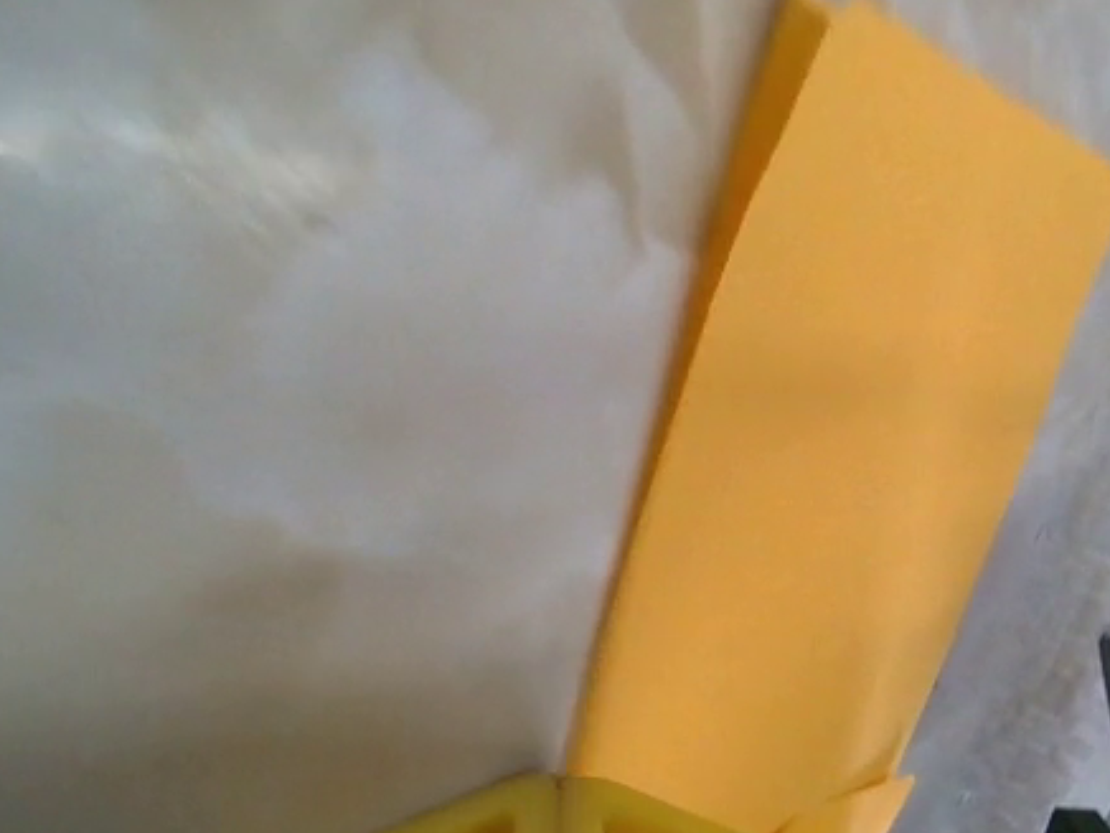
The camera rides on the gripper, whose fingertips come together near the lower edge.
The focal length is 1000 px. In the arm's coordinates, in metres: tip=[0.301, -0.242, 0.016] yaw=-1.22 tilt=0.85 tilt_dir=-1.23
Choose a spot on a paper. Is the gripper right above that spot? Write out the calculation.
Paper: pixel (872, 455)
Going straight down, the gripper lands at: (541, 816)
Error right in the image ≈ 0.057 m
Error up in the image ≈ 0.019 m
Image right, in the arm's axes = (cos(yaw), sin(yaw)) = (cos(-1.22), sin(-1.22)) = (0.344, -0.939)
Image up, in the arm's axes = (-sin(yaw), cos(yaw)) = (0.939, 0.344)
Move = error right × image right + error up × image up = 0.057 × (0.344, -0.939) + 0.019 × (0.939, 0.344) = (0.037, -0.047) m
Target = tip + move = (0.301, -0.242) + (0.037, -0.047) = (0.338, -0.289) m
Length of the move = √(0.037² + (-0.047)²) = 0.060 m
Lined up (within 0.02 m)? 0.060 ≥ 0.02, so no
